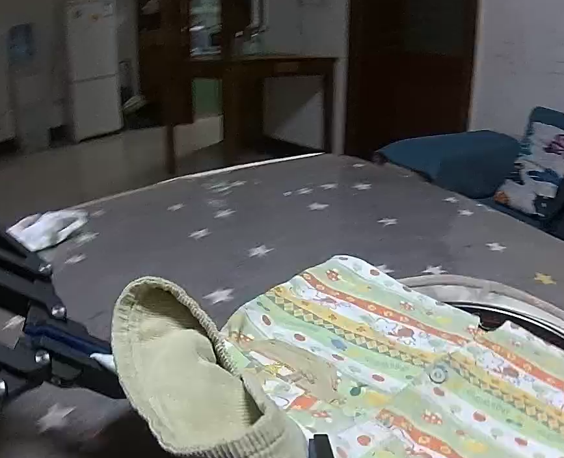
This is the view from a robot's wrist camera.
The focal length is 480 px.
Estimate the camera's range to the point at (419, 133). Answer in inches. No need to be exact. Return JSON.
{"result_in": 104}
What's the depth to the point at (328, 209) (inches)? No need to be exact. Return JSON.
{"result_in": 26}
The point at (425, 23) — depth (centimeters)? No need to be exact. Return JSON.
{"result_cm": 254}
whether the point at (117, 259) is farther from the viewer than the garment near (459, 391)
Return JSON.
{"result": true}
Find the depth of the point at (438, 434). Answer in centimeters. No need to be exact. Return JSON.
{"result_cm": 27}
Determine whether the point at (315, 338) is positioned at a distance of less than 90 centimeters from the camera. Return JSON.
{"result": true}
